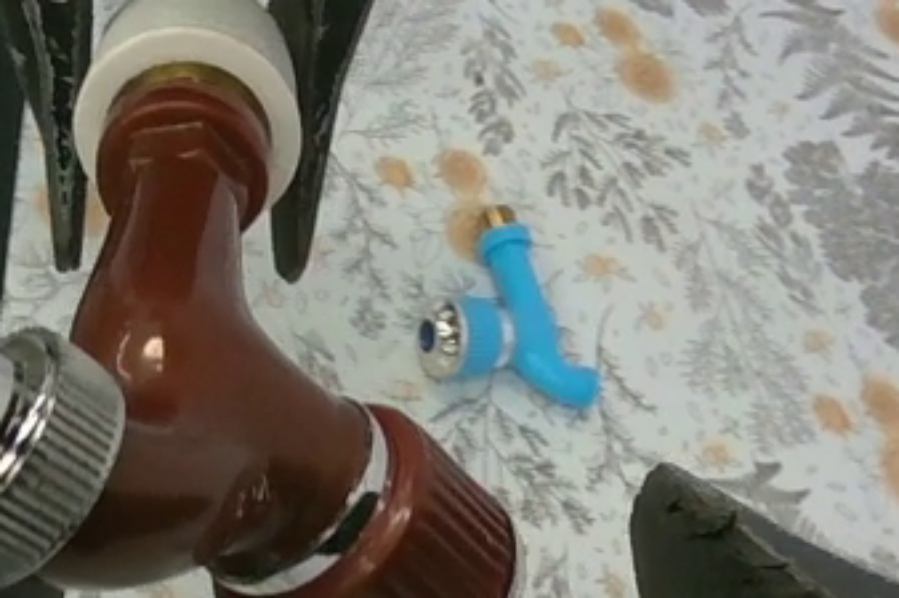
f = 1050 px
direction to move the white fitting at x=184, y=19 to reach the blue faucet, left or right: right
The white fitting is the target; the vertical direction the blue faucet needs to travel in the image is up.
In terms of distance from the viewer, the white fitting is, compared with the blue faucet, closer.
